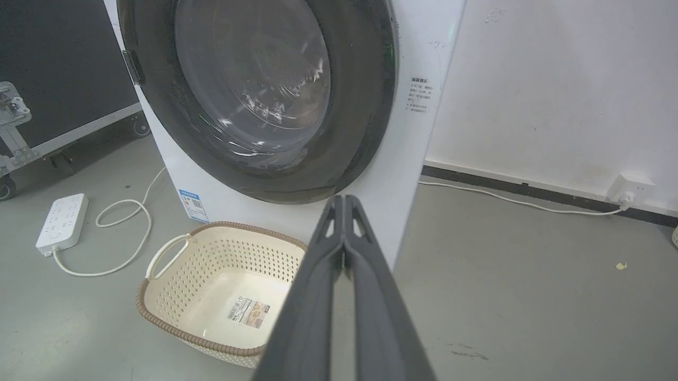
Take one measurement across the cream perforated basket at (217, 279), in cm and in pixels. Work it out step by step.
Physical size ≈ 25.4 cm
Edge pixels: (190, 345), (241, 224)
Size in the image = √((241 − 190)² + (345 − 224)²) = 131 px
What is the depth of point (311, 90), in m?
0.444
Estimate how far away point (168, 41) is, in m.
0.439
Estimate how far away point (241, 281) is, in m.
0.635
